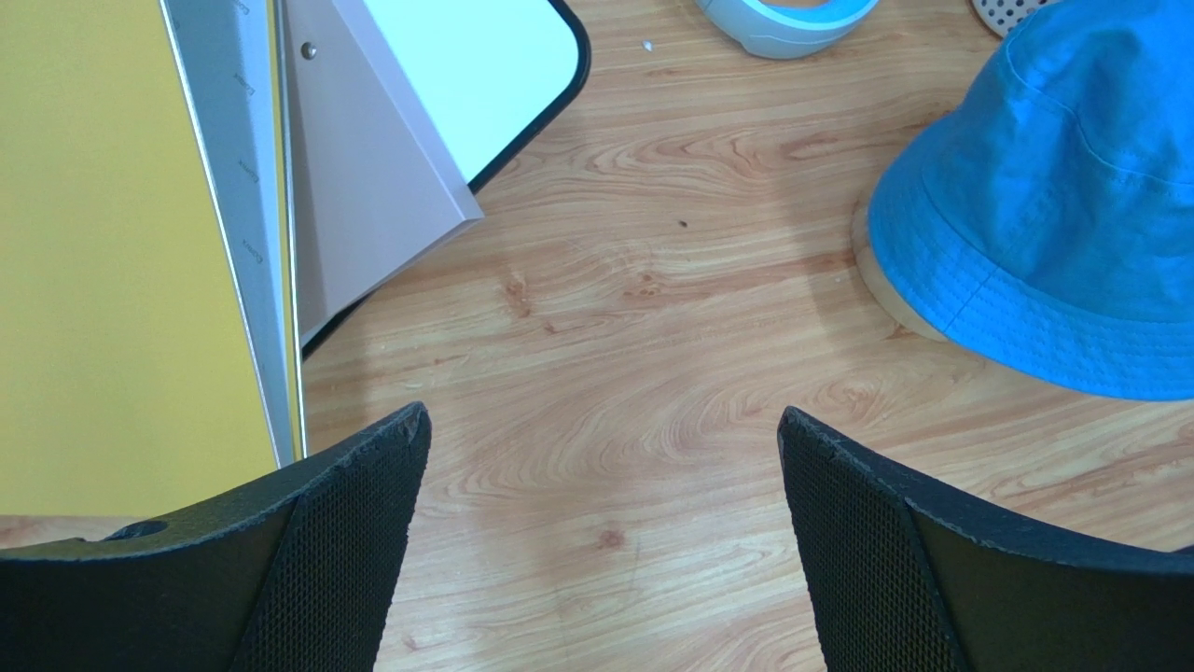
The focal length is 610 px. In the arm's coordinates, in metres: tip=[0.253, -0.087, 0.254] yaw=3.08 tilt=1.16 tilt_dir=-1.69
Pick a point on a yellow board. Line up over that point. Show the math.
Yellow board: at (134, 432)
Going straight down, the gripper lands at: (550, 478)
Offset right in the picture ~ -0.200 m
Offset up in the picture ~ 0.012 m
Picture right, in the arm's axes = (cos(yaw), sin(yaw)) = (cos(3.08), sin(3.08)) = (-0.998, 0.062)
Picture up, in the arm's axes = (-sin(yaw), cos(yaw)) = (-0.062, -0.998)
Move = offset right * picture right + offset up * picture up = -0.200 * (-0.998, 0.062) + 0.012 * (-0.062, -0.998) = (0.199, -0.024) m
Goal = tip + move = (0.253, -0.087) + (0.199, -0.024) = (0.452, -0.111) m
Length of the move = sqrt(0.199**2 + (-0.024)**2) = 0.200 m
Lined up to begin with (within 0.02 m)? 0.200 >= 0.02, so no
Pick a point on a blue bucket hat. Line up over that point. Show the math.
Blue bucket hat: at (1030, 216)
Going straight down, the gripper lands at: (550, 478)
Offset right in the picture ~ 0.236 m
Offset up in the picture ~ 0.129 m
Picture right, in the arm's axes = (cos(yaw), sin(yaw)) = (cos(3.08), sin(3.08)) = (-0.998, 0.062)
Picture up, in the arm's axes = (-sin(yaw), cos(yaw)) = (-0.062, -0.998)
Move = offset right * picture right + offset up * picture up = 0.236 * (-0.998, 0.062) + 0.129 * (-0.062, -0.998) = (-0.244, -0.114) m
Goal = tip + move = (0.253, -0.087) + (-0.244, -0.114) = (0.009, -0.201) m
Length of the move = sqrt((-0.244)**2 + (-0.114)**2) = 0.269 m
Lined up to begin with (within 0.02 m)? 0.269 >= 0.02, so no
